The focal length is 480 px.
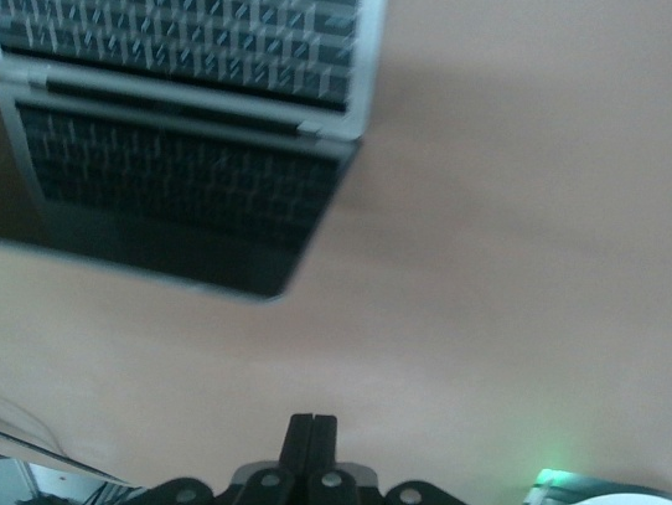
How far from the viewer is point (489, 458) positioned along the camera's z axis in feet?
1.684

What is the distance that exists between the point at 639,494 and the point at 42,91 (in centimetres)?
67.6

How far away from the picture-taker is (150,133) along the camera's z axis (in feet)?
1.108

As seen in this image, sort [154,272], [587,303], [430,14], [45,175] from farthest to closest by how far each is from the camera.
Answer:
1. [587,303]
2. [430,14]
3. [45,175]
4. [154,272]

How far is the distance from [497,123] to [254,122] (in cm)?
17.7

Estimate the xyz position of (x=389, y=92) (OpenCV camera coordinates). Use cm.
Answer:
(3.8, -11.3, 34.2)

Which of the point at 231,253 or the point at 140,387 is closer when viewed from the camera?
the point at 231,253

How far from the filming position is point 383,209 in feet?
1.274

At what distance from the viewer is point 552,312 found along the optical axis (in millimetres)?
405

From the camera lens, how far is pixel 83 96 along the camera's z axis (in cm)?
38.4

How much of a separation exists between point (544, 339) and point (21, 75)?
0.486m

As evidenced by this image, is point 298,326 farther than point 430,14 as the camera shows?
Yes

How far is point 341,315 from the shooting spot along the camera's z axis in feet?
1.482

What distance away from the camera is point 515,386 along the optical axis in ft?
1.493

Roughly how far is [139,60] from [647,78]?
13.79 inches

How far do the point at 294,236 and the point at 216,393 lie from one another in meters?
0.372

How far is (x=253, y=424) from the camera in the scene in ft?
1.840

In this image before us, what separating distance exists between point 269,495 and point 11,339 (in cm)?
59.0

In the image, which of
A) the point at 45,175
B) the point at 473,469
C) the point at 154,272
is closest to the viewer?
the point at 154,272

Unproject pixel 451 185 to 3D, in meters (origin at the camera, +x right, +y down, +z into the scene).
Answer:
(0.089, -0.051, 0.367)

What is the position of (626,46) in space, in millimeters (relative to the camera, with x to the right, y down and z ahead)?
(183, -129, 299)

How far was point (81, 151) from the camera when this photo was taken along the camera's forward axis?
0.296 meters

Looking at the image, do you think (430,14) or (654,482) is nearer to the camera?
(430,14)
